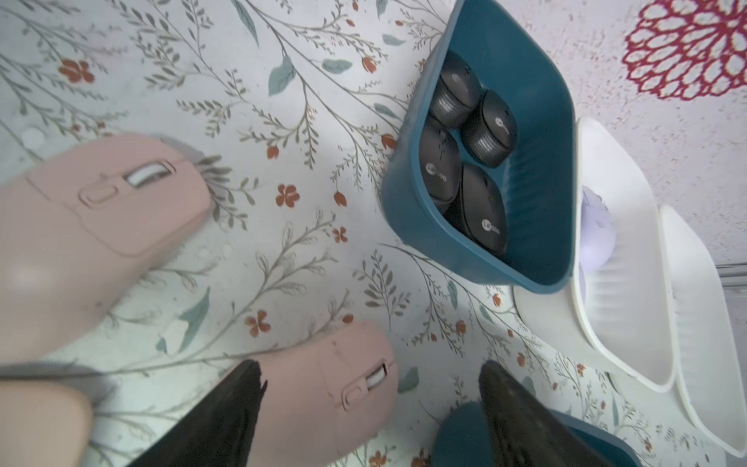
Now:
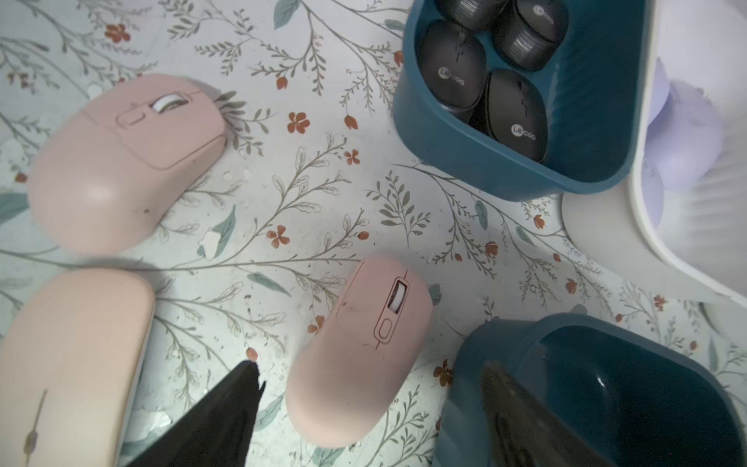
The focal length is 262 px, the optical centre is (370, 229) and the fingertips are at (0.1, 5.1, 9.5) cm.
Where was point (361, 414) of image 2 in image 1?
out of view
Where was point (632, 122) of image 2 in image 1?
[571, 234]
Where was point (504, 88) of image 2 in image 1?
[474, 184]
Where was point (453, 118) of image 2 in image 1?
[436, 210]
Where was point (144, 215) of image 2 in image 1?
[94, 308]
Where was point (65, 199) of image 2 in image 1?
out of view
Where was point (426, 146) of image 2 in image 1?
[409, 229]
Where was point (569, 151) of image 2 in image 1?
[522, 245]
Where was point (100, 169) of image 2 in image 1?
[46, 257]
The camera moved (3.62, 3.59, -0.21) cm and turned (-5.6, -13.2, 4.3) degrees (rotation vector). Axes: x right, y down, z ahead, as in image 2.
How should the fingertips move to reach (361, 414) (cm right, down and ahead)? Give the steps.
In image 1: out of view, so can't triangulate
Estimated depth ≈ 14.0 cm
Right of the camera ≈ -0.5 cm
Down from the camera ≈ 9.2 cm
From the fingertips = (right, down, depth) − fingertips = (-0.5, 9.2, 14.0) − (0.1, 5.1, 9.5) = (-0.6, 4.1, 4.5) cm
Is that point where the fingertips would close? no
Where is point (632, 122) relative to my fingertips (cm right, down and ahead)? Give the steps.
In image 1: (571, 234)
Lens distortion: small, but non-square pixels can throw off triangulation
Estimated depth ≈ 17.3 cm
Right of the camera ≈ 17.4 cm
Down from the camera ≈ -6.6 cm
From the fingertips = (right, down, depth) − fingertips = (17.4, -6.6, 17.3) − (0.1, 5.1, 9.5) = (17.3, -11.7, 7.8) cm
Is that point where the fingertips would close? no
